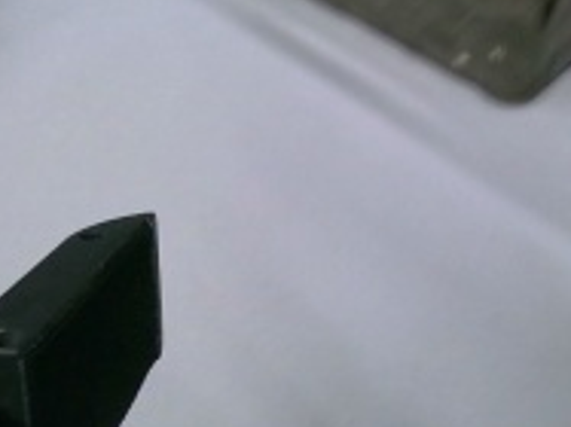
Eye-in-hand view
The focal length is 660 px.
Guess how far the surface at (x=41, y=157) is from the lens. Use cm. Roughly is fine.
23 cm
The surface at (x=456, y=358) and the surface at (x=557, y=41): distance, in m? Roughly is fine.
0.11 m
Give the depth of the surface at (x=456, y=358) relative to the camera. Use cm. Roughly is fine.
16 cm
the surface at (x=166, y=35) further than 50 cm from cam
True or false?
False
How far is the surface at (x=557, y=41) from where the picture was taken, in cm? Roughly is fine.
20 cm
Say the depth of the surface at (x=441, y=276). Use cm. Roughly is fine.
17 cm
